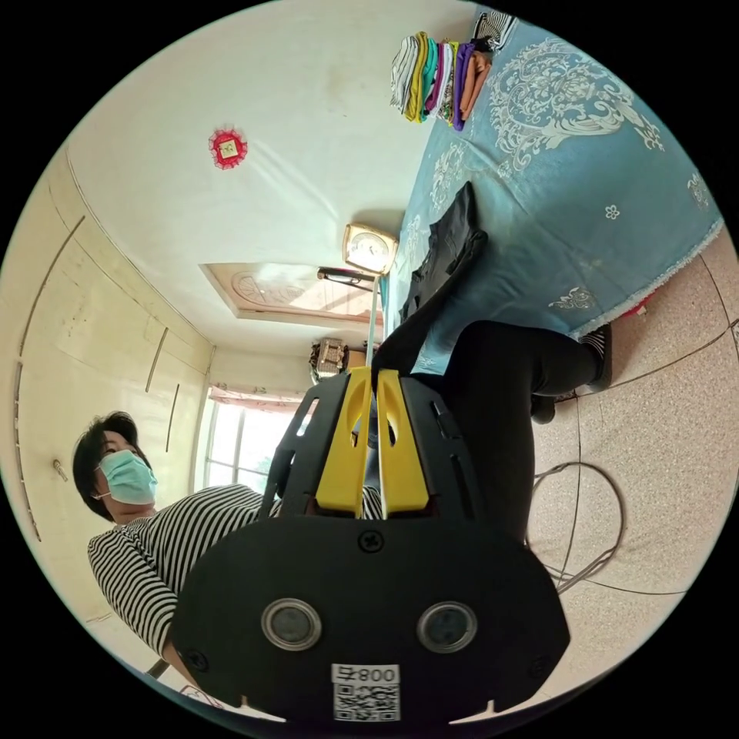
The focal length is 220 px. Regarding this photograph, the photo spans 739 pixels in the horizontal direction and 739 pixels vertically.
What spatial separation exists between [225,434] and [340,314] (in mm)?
3704

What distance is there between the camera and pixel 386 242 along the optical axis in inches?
60.34

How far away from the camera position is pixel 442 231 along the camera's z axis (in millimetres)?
663

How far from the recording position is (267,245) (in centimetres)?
172.0

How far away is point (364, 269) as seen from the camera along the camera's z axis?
6.174ft

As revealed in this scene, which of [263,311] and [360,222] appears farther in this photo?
[263,311]

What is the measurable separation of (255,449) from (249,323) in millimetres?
2633

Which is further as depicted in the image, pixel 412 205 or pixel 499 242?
pixel 412 205

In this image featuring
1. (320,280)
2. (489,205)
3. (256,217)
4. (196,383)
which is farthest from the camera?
(196,383)

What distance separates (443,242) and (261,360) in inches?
172.51

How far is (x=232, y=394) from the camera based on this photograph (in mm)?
3911

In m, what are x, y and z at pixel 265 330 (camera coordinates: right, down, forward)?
(-1.856, -0.755, 3.419)

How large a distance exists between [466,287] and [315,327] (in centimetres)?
302.5

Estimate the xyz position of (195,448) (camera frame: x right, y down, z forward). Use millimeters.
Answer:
(-3828, 1600, 3542)

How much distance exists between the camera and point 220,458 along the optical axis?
3891 millimetres

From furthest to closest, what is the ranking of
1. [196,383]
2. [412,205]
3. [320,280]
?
[196,383]
[320,280]
[412,205]

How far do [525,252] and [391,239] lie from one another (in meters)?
1.451

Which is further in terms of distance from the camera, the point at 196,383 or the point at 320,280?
the point at 196,383

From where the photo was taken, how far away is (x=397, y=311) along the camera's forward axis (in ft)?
4.454

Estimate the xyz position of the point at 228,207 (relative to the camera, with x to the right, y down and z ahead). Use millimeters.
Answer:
(-1202, -1389, 1222)

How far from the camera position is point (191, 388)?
3.458 meters

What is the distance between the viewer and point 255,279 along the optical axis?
91.17 inches

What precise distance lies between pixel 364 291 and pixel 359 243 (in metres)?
0.885
